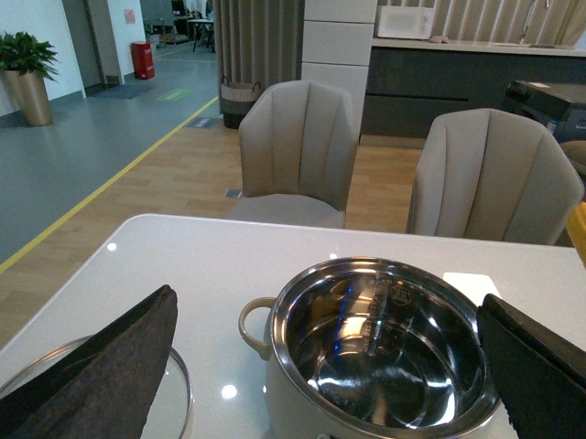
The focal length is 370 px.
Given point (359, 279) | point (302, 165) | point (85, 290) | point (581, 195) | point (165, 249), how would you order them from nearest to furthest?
point (359, 279)
point (85, 290)
point (165, 249)
point (581, 195)
point (302, 165)

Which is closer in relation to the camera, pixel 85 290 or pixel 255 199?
pixel 85 290

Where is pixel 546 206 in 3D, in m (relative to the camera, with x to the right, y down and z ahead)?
(0.762, -0.057, 1.085)

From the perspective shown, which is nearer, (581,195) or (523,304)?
(523,304)

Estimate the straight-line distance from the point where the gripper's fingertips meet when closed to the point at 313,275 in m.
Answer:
0.346

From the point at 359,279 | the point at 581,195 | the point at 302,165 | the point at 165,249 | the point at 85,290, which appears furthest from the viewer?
the point at 302,165

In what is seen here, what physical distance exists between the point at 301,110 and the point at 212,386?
1.229 metres

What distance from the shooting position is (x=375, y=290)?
466 mm

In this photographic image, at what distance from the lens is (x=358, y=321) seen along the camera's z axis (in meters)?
0.471

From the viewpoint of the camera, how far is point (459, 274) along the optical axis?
699 millimetres

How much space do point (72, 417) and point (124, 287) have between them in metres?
0.638

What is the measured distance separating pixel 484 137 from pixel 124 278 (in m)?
1.067

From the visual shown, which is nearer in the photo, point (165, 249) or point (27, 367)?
point (27, 367)

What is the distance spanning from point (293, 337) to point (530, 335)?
0.353 m

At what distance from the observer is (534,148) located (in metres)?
1.086

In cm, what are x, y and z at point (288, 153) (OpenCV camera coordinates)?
(-1.3, -30.4, 154.6)

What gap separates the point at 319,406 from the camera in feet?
1.006

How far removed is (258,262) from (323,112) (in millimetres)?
916

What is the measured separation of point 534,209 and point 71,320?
1.233 meters

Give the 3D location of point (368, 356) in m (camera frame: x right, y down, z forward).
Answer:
(0.096, 0.165, 0.458)

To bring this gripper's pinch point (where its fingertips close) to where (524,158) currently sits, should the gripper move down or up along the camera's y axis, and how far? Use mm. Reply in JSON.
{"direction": "up", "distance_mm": 223}

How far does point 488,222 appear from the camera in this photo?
3.887 feet

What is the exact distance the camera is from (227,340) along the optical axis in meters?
0.539

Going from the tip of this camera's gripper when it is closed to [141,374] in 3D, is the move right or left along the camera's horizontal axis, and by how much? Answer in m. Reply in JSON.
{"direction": "left", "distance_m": 0.043}

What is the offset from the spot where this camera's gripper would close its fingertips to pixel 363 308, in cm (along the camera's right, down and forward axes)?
(8.3, 8.6, 36.9)

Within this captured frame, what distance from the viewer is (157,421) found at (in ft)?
1.404

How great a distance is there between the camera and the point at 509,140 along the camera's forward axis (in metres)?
1.098
